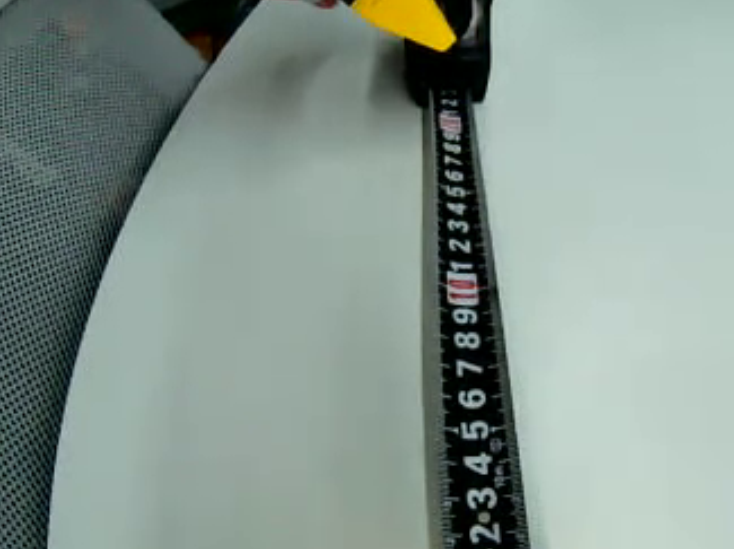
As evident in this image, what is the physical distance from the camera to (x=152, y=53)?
32.6 cm

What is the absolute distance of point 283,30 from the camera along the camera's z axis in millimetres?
375

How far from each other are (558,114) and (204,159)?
19.8cm

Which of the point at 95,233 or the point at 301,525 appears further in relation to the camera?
the point at 95,233

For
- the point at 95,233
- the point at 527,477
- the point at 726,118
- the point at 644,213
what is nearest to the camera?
the point at 527,477

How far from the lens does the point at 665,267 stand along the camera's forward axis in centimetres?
15.8

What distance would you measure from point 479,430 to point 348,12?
370 millimetres

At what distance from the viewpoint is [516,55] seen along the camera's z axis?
262mm

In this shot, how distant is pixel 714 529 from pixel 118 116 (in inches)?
15.53

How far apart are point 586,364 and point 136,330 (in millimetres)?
185

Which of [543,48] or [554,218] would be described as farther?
[543,48]

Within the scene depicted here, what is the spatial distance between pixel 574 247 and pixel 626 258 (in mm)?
21

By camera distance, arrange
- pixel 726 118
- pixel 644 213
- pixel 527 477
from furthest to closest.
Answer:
pixel 726 118
pixel 644 213
pixel 527 477

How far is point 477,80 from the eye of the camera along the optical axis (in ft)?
0.77

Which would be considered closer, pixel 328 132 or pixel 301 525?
pixel 301 525

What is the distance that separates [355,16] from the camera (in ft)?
1.19

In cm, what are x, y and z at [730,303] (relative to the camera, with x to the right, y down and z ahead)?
(13.6, 0.8, 14.2)

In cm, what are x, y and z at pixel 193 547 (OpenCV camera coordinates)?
(-6.6, 8.8, 13.8)

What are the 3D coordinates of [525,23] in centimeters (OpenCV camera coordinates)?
(9.8, -17.9, 28.9)

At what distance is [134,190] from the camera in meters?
0.30

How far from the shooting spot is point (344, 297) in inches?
7.11

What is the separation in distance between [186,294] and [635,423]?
18.4cm

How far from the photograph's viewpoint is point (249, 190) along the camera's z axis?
0.23 meters
